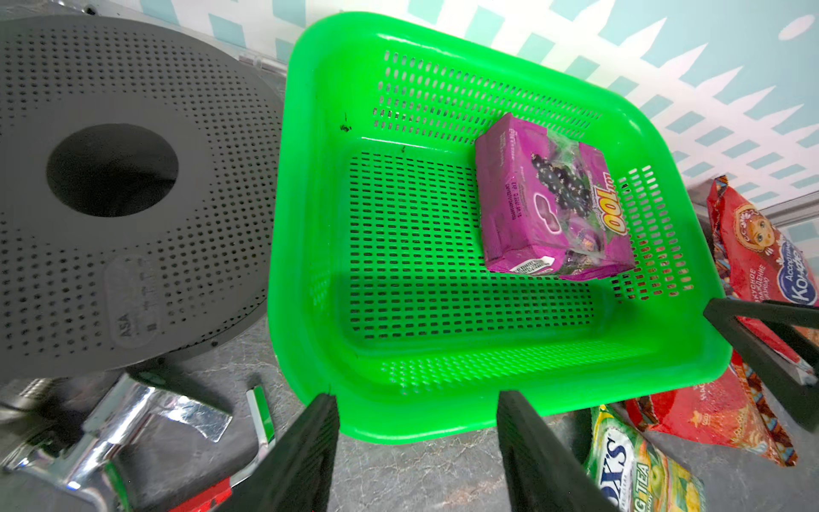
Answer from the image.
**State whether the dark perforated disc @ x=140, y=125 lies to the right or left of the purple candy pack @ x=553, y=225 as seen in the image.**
left

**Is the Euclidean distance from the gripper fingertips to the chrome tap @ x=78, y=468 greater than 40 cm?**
no

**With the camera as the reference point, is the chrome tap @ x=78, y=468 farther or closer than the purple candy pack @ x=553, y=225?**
closer

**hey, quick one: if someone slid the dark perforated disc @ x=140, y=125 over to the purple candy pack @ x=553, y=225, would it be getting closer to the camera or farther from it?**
farther

